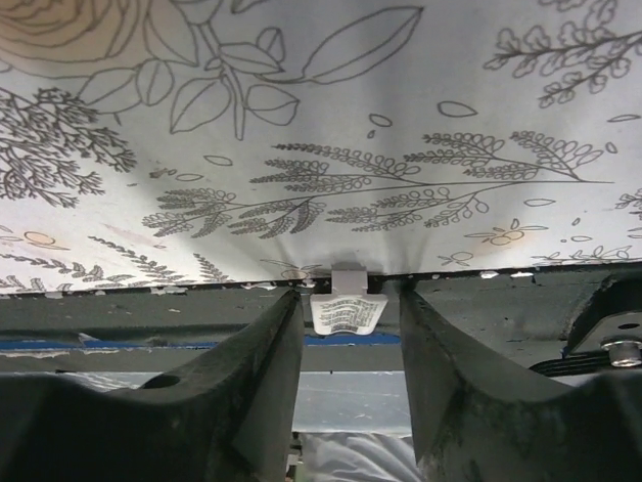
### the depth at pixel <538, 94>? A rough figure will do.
7 cm.

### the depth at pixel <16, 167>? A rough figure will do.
10 cm.

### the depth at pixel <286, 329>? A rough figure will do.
11 cm.

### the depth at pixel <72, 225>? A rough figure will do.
12 cm.

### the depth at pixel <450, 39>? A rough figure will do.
6 cm.

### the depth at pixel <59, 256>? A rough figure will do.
14 cm.

